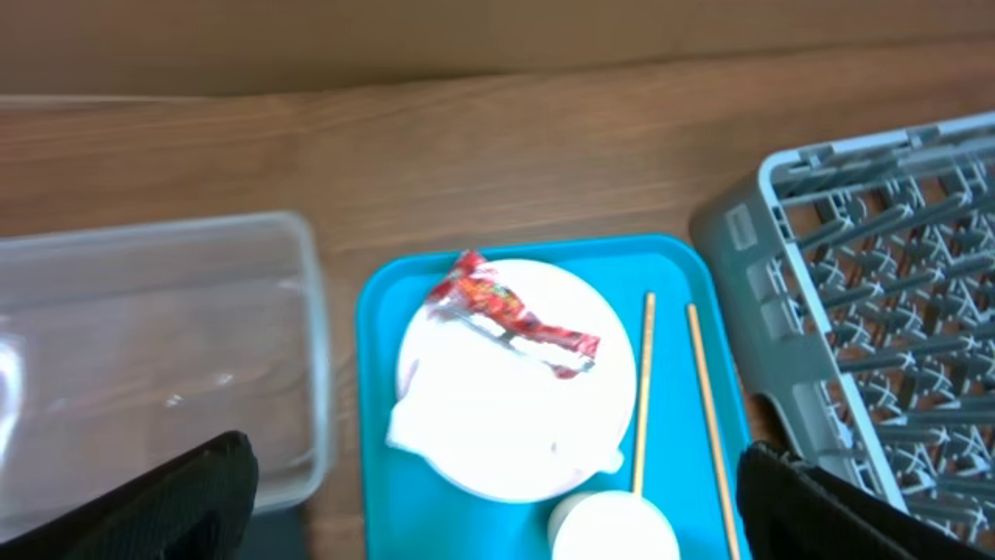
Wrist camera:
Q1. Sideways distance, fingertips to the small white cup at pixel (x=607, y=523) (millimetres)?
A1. 66mm right

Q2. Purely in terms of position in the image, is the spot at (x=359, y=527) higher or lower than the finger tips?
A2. lower

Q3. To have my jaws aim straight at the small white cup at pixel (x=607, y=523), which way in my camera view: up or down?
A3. down

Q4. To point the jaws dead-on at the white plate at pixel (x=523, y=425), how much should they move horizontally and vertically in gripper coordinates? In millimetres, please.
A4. 19mm right / 207mm down

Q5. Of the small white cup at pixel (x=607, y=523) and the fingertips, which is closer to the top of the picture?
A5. the fingertips

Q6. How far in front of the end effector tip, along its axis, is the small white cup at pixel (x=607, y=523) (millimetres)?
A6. 141mm

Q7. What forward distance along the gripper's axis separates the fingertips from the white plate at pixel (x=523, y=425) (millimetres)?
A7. 240mm

